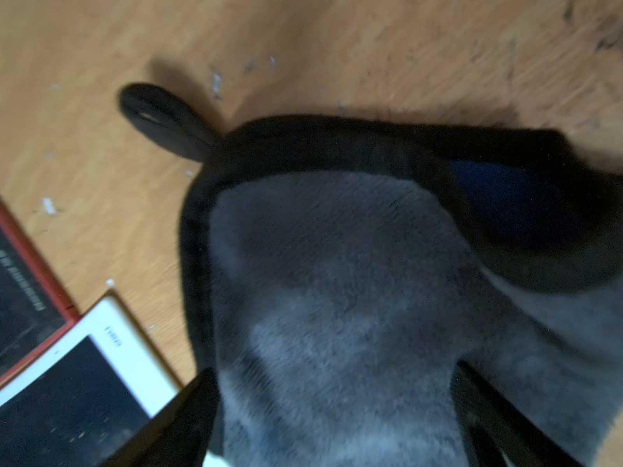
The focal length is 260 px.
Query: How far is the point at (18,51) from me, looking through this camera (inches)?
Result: 4.6in.
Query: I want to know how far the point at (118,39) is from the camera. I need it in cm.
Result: 10.4cm.
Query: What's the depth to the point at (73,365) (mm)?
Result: 156mm.
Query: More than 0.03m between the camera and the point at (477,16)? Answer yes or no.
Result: Yes.
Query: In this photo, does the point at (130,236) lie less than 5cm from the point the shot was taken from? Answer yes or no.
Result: No.
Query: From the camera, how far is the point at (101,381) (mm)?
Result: 153mm.
